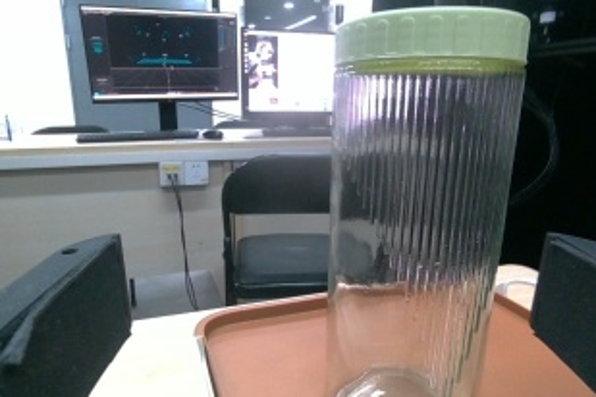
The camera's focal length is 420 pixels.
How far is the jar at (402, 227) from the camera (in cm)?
17.5
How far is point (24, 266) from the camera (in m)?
1.388
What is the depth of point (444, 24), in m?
0.141
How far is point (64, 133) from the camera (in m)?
1.813
